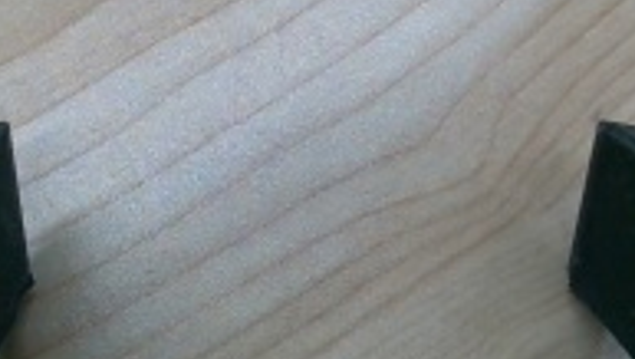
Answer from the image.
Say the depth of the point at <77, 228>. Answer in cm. It's 10.2 cm away.
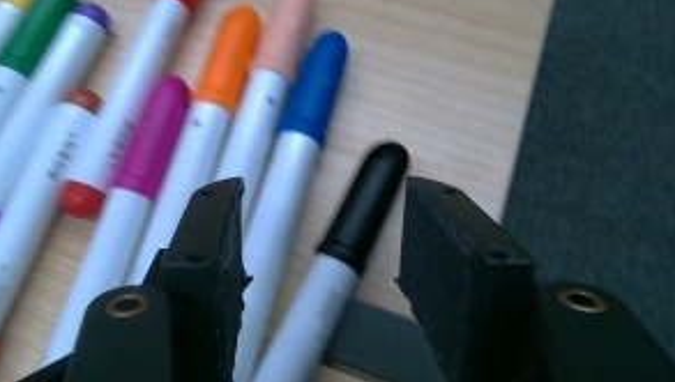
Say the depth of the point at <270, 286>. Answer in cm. It's 15.8 cm away.
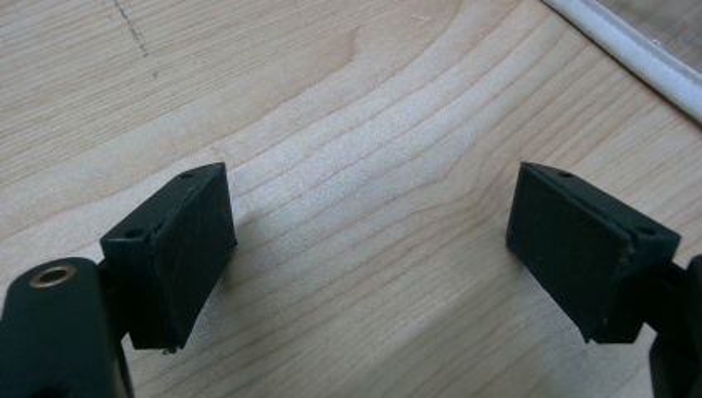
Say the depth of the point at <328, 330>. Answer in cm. It's 9.3 cm away.
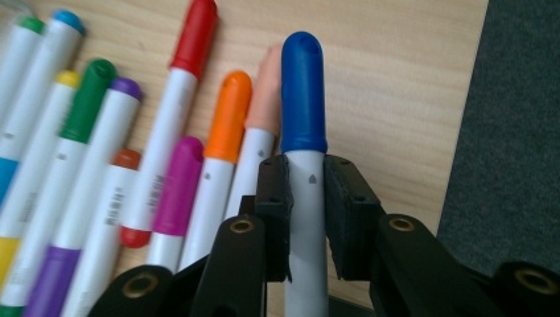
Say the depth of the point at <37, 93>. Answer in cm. It's 15.5 cm away.
